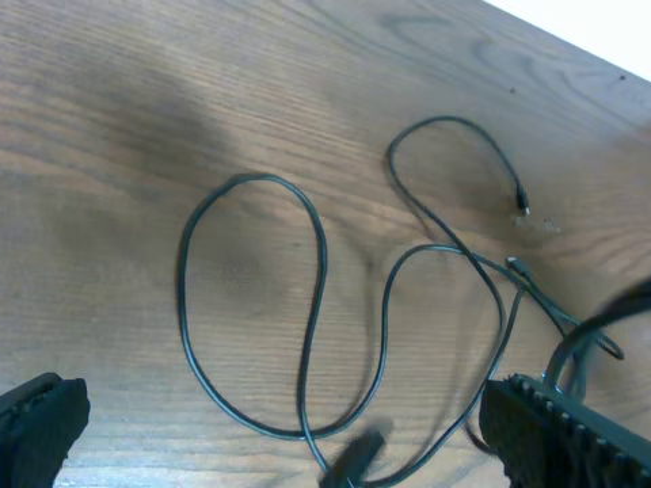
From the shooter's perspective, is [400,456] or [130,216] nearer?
[130,216]

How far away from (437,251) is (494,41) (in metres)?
0.322

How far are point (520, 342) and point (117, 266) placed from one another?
378mm

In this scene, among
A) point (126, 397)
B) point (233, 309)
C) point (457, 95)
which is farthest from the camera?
point (457, 95)

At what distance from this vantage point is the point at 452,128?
0.486m

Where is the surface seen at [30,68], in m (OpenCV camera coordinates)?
(-0.199, -0.119, 0.278)

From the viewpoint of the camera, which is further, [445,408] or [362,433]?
[445,408]

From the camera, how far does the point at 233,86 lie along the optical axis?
0.358 meters

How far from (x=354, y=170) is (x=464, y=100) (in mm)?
196

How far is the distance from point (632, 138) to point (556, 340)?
1.313 feet

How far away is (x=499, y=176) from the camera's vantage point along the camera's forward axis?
0.504 meters

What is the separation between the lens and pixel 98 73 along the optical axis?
0.301 metres

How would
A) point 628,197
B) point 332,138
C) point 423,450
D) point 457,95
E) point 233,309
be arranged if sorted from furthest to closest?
point 628,197 → point 457,95 → point 332,138 → point 423,450 → point 233,309

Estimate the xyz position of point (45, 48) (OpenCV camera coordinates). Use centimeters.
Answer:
(-19.4, -13.6, 28.6)

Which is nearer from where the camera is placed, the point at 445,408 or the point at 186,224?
the point at 186,224

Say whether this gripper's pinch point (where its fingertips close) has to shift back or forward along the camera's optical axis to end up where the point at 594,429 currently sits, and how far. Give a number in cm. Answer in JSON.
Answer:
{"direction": "back", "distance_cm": 2.4}

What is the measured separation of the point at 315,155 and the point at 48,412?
12.92 inches

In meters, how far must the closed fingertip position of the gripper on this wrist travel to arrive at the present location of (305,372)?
0.235

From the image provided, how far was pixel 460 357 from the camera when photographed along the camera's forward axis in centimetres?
40.4

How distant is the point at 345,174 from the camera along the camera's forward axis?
392mm

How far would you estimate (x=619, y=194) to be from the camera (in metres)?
0.627

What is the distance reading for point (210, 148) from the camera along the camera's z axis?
1.087 feet

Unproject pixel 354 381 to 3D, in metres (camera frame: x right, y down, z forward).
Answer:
(0.022, 0.106, 0.342)

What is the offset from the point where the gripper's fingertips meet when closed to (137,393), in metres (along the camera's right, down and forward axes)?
(-0.106, 0.059, 0.166)

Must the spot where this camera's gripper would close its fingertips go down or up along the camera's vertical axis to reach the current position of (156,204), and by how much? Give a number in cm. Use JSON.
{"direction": "up", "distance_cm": 6.2}

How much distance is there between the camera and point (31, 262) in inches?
9.80

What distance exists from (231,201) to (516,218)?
0.325m
